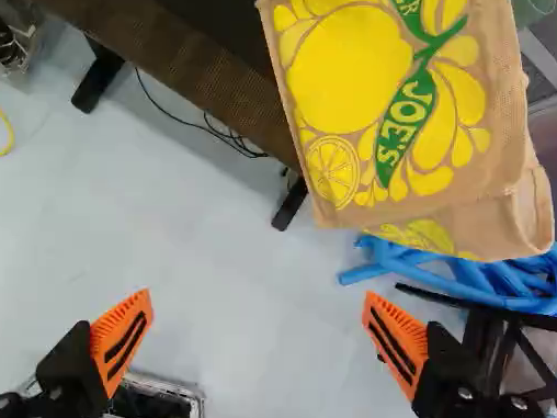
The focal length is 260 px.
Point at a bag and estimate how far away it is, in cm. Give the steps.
Location: (368, 89)
Opposite edges: (291, 135), (527, 87)
Size in the image = √((527 − 291)² + (135 − 87)²) = 241 px
Real size ≈ 31.2 cm
Distance from the camera = focal length × real size ÷ size in the image = 260 × 31.2 ÷ 241 = 33.7 cm
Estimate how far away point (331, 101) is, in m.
0.406
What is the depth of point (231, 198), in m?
1.113
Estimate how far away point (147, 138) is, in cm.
103.3
